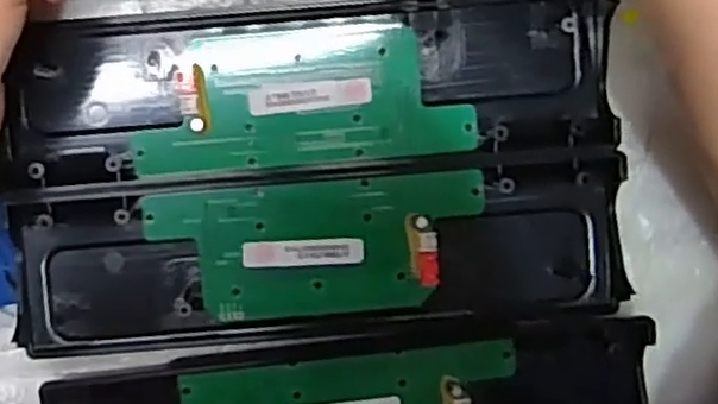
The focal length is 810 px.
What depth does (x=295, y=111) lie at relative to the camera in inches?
12.89

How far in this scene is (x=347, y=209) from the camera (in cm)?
33.3

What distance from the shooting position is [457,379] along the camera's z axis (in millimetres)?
338

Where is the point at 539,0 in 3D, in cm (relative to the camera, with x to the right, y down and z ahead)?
(7.2, -8.3, 34.3)

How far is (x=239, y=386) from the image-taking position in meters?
0.329

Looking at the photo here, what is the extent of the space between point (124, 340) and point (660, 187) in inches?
9.19

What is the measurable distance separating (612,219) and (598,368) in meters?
0.064

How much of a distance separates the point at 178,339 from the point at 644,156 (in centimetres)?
21.0

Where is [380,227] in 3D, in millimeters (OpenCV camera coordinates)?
(8, 11, 334)

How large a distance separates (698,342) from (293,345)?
172mm

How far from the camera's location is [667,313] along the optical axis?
36.0cm

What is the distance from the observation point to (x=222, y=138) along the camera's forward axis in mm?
325

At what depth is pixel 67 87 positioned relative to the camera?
0.325 meters

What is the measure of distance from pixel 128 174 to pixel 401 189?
0.111m

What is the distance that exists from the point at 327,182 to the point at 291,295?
0.049m

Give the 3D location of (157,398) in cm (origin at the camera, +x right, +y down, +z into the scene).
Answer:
(-8.3, 8.1, 32.6)

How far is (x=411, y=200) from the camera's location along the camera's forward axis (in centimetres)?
33.4

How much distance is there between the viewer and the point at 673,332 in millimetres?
360
